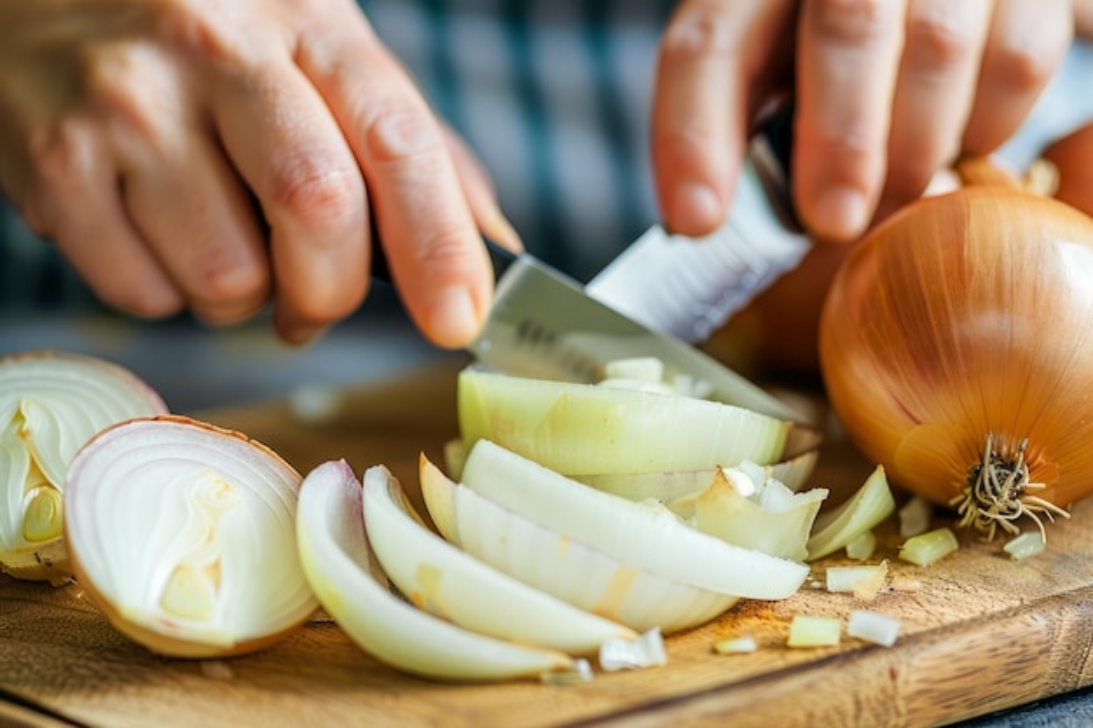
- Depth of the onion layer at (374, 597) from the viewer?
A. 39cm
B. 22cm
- A
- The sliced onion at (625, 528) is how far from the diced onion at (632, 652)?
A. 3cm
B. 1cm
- A
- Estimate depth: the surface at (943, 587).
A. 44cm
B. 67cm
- A
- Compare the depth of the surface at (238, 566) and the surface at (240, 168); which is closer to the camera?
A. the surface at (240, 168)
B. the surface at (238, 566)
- B
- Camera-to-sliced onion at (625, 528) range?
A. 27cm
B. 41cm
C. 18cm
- B
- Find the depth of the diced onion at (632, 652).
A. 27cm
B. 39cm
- B
